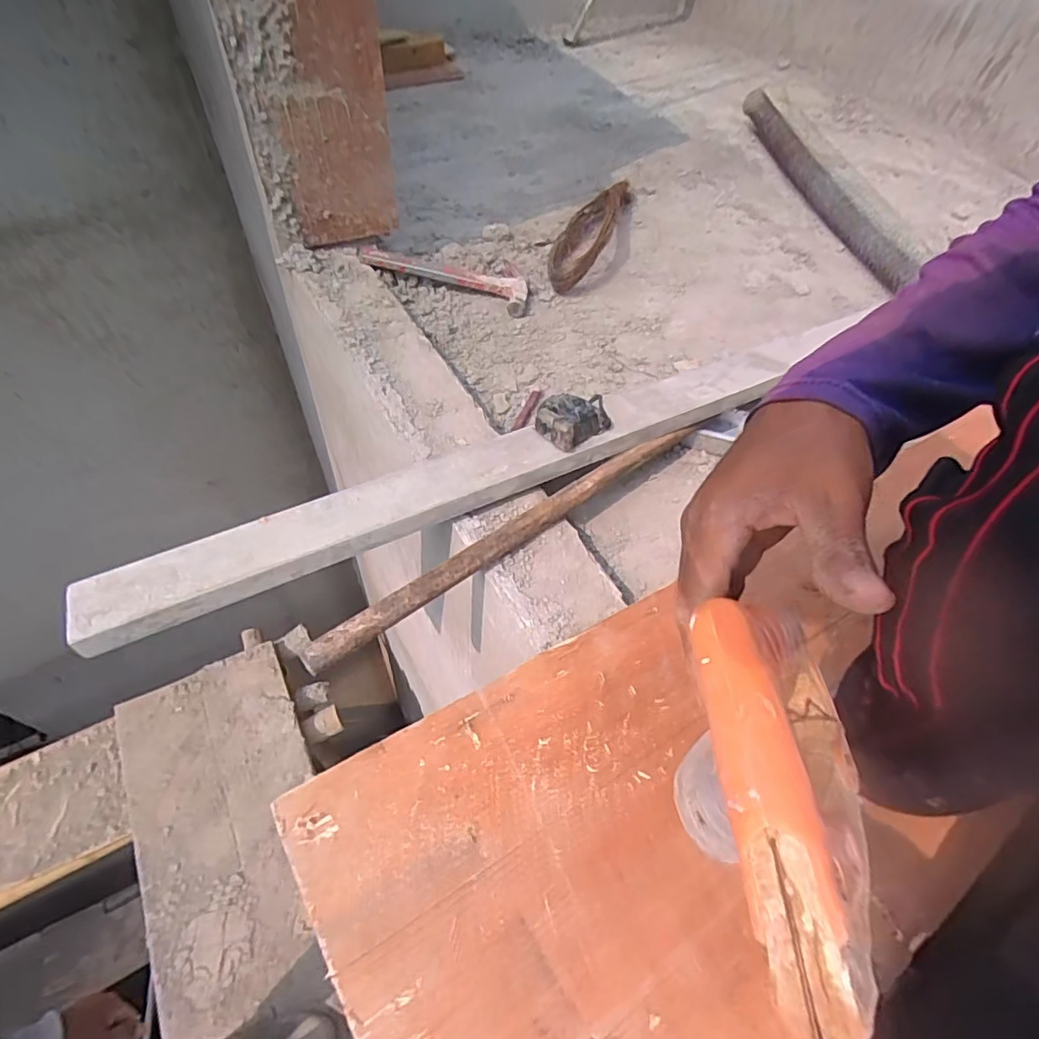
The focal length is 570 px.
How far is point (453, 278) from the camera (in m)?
0.941
